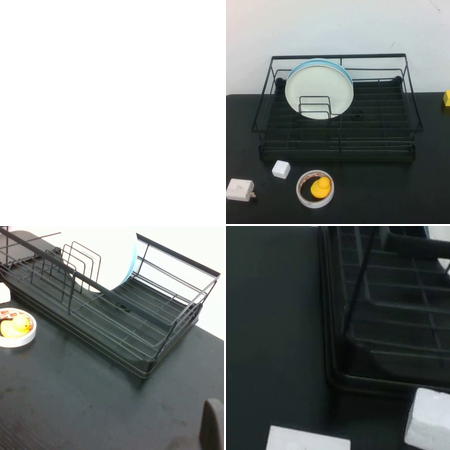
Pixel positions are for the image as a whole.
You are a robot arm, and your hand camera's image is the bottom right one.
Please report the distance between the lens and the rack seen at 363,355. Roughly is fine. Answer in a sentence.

The rack seen at 363,355 lies at roughly 46 cm from the camera.

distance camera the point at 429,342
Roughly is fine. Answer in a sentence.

From the viewpoint of this photo, the point at 429,342 is 53 cm away.

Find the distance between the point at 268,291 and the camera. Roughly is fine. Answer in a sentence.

The range from the camera to the point at 268,291 is 57 cm.

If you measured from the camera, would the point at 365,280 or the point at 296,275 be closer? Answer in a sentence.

The point at 365,280 and the point at 296,275 differ in depth, and the closer of them is the point at 365,280.

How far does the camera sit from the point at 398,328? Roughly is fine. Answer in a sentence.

Relative to the camera, the point at 398,328 sits at a depth of 54 cm.

